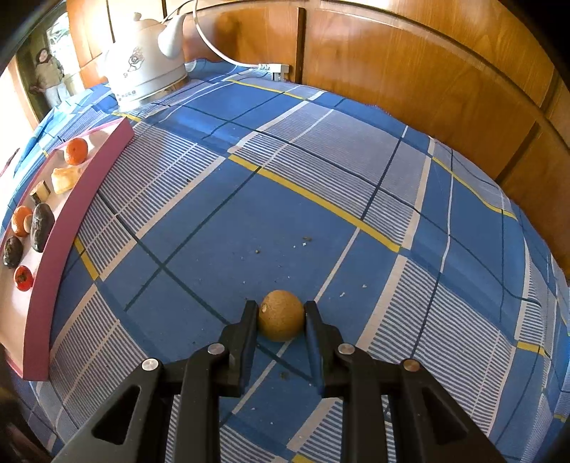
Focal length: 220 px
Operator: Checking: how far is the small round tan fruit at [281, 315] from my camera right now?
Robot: 4.2 in
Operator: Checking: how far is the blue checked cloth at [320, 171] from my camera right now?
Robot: 7.1 in
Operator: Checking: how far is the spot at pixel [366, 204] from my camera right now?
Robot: 6.5 in
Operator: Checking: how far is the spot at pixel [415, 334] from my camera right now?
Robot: 4.6 in
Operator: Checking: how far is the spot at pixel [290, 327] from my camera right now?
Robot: 4.2 in
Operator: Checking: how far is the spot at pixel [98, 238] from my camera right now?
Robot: 5.5 in
